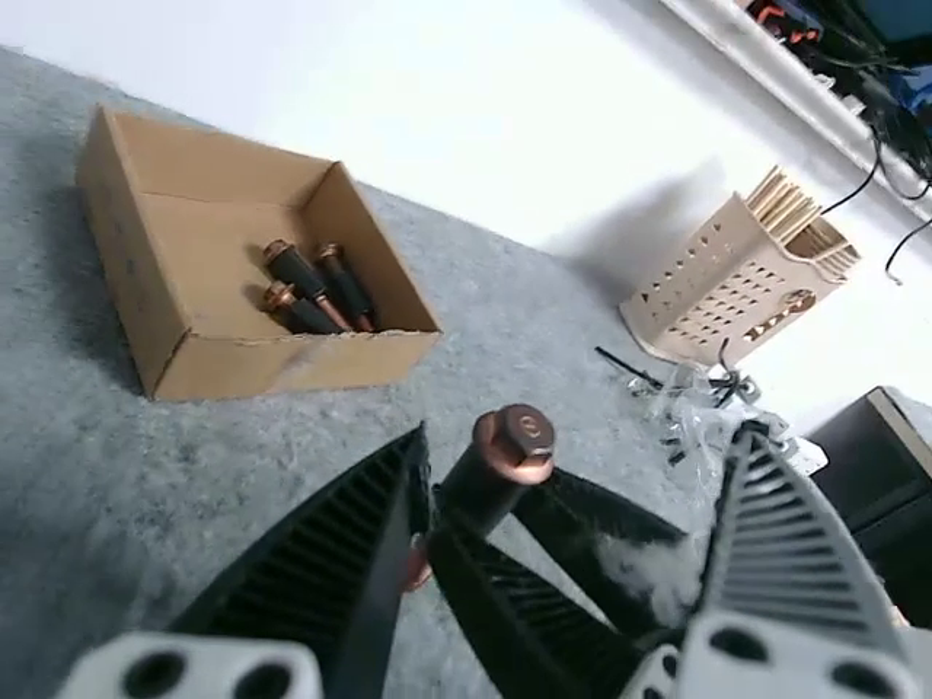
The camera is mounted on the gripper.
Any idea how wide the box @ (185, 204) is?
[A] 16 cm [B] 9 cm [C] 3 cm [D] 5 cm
A
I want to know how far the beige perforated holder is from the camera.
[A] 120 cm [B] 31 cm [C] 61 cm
C
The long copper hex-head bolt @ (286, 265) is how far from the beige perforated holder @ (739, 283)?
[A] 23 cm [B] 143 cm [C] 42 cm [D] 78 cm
C
